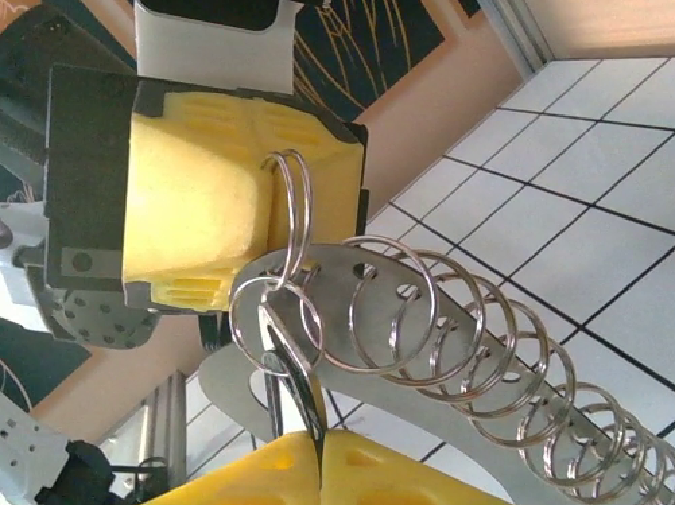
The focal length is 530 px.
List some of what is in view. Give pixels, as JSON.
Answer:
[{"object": "keyring", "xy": [402, 372]}]

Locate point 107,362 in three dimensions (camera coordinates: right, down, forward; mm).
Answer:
(-354, 170, 793)

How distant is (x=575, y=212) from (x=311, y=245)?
461 millimetres

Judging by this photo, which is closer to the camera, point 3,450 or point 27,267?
point 27,267

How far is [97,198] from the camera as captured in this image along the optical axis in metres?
0.155

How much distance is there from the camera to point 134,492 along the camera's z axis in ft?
1.874

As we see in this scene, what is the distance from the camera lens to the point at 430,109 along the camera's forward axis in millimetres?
802

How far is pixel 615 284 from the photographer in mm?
412

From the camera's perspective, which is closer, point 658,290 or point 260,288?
point 260,288

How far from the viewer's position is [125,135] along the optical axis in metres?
0.152

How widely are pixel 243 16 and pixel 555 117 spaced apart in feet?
1.880

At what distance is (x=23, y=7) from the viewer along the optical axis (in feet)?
2.072

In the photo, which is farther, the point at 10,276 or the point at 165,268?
the point at 10,276

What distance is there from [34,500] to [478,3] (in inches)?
31.75

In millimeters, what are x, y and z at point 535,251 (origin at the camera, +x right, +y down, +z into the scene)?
(181, -1, 497)

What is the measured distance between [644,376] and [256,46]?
0.318 metres

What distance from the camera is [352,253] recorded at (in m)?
0.102

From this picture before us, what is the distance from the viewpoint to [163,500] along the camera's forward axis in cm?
6.7
